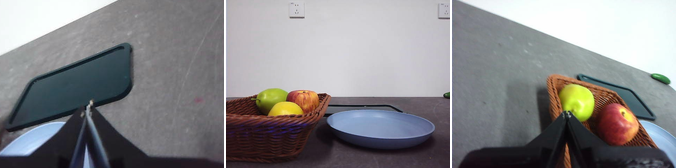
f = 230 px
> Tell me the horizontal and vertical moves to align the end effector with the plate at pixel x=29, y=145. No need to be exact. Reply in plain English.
Getting the TCP in line with the plate at pixel x=29, y=145 takes 3 inches left and 6 inches down.
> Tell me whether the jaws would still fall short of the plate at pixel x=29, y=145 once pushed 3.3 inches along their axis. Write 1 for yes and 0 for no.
1
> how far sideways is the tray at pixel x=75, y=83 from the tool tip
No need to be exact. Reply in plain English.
Seen from the wrist camera, the tray at pixel x=75, y=83 is offset from the fingertips by 1 inch left.
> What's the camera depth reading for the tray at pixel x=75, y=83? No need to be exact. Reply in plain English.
The estimated depth of the tray at pixel x=75, y=83 from the camera is 18 inches.
